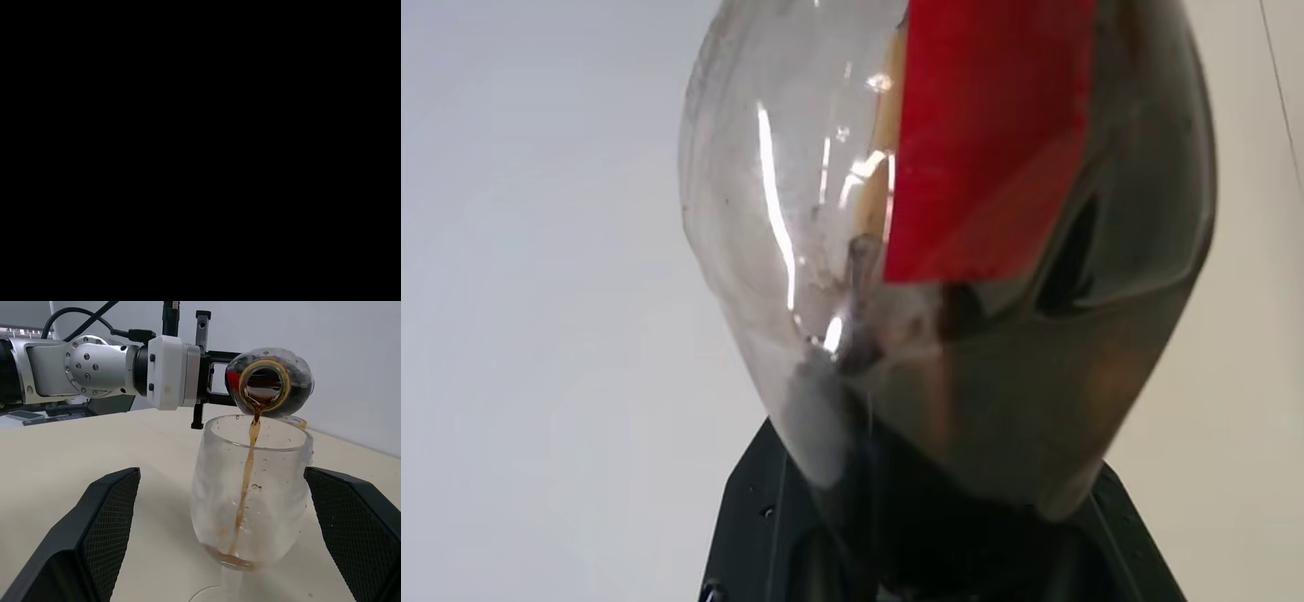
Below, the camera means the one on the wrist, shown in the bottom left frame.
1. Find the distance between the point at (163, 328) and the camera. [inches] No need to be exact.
9 inches.
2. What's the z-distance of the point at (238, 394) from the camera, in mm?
167 millimetres.
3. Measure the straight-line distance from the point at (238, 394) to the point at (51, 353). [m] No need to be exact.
0.18 metres.
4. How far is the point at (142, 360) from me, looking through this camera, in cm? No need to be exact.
21 centimetres.
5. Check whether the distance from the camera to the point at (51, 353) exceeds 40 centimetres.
No.
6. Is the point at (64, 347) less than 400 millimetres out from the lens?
Yes.
